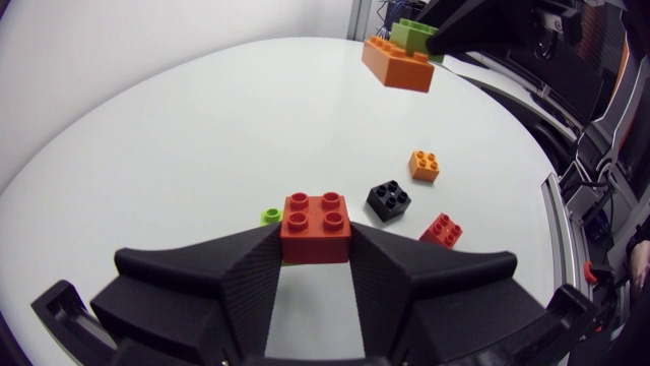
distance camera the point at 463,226 21.6 cm
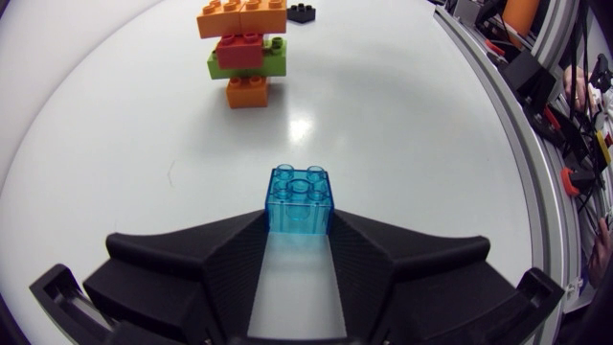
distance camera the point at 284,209 10.1 cm
